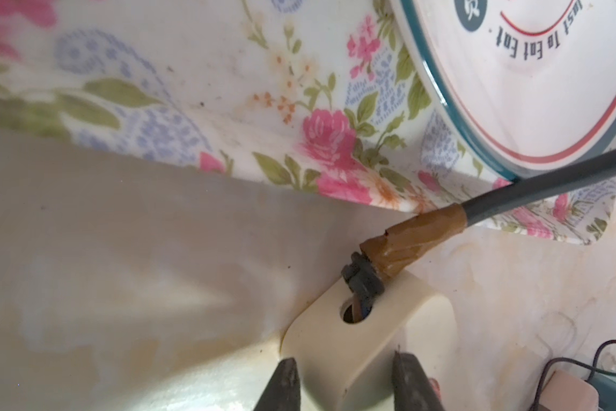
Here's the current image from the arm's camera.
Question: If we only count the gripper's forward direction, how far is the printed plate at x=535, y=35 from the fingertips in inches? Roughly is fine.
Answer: About 4 in.

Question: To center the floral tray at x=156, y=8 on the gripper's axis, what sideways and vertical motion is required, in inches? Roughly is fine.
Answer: Left: 1 in, then up: 3 in.

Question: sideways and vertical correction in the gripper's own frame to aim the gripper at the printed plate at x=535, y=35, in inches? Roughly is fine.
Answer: Right: 3 in, then up: 3 in.

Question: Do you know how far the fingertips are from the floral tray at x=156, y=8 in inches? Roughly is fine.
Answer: About 4 in.

